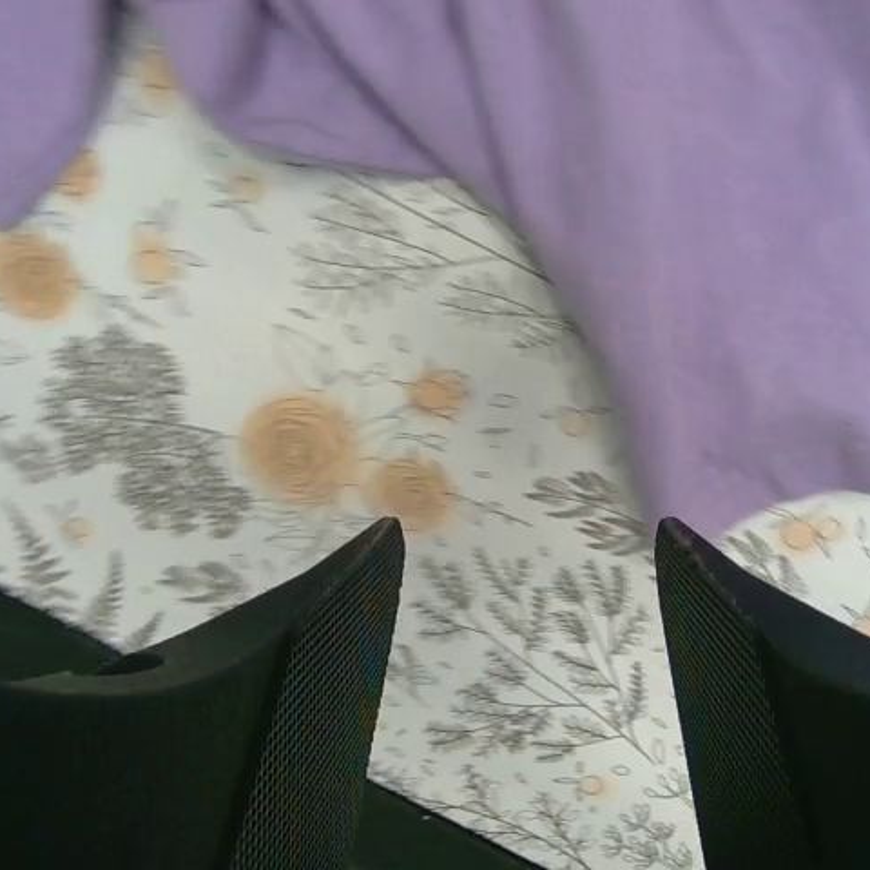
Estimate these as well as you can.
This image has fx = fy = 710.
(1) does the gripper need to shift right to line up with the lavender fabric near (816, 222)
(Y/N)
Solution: Y
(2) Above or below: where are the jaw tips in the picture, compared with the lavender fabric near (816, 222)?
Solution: below
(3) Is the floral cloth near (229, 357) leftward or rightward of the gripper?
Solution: left
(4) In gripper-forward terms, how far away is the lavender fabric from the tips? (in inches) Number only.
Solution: 4.6
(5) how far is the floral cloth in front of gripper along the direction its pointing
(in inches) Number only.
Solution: 3.8
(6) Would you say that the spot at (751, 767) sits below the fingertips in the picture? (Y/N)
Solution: Y
